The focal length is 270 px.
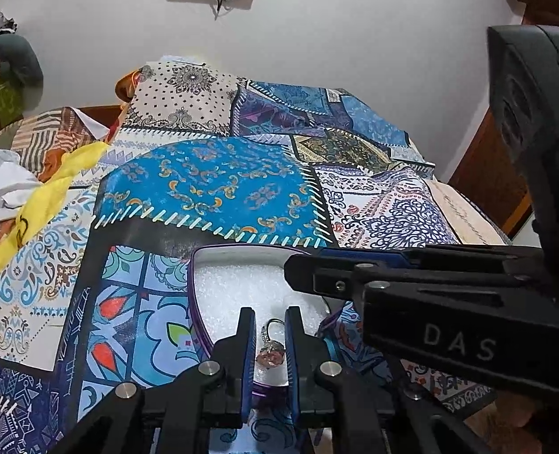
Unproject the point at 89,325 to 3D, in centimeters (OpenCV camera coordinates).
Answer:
(-12.0, 6.0, 13.3)

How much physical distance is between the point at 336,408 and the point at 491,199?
2.175 m

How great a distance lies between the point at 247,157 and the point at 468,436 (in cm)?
35.9

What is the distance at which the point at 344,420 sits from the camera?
0.054 m

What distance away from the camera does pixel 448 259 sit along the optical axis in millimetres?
116

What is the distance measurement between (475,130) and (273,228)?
7.676 feet

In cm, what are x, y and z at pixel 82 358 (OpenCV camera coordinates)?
(-12.0, 7.7, 11.9)

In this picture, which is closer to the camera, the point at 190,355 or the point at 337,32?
the point at 190,355

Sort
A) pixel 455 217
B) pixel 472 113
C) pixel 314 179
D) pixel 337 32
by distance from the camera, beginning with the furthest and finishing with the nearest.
pixel 472 113 → pixel 337 32 → pixel 455 217 → pixel 314 179

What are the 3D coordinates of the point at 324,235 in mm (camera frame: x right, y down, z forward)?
(43, 8, 262)

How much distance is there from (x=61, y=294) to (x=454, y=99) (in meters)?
2.286

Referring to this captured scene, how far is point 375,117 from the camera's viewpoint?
759 mm

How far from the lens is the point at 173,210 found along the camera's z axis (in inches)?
8.39

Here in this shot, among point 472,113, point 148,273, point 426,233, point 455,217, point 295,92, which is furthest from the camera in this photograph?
point 472,113

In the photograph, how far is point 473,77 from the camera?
1442 mm

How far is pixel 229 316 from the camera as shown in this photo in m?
0.140

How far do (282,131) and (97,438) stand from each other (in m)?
0.634

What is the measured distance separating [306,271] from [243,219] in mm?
130

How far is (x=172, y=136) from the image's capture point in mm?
467

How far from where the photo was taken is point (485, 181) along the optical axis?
64.42 inches

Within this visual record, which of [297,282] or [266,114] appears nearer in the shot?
[297,282]

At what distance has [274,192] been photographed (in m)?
0.281
